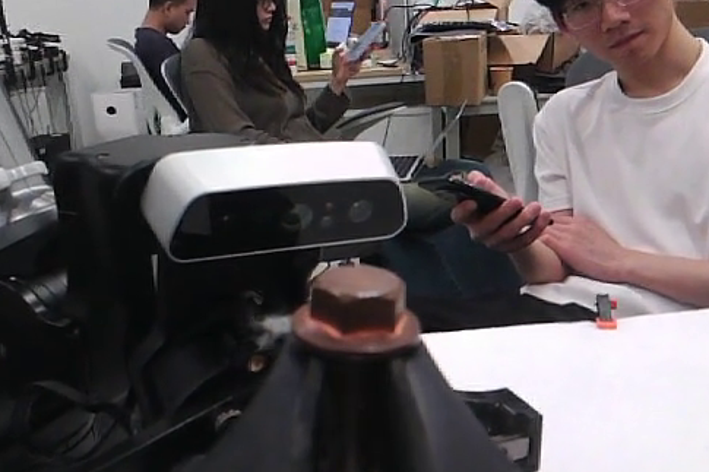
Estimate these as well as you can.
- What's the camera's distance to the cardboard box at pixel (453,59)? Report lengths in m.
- Maybe 1.982 metres.
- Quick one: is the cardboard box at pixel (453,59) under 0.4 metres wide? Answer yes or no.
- yes
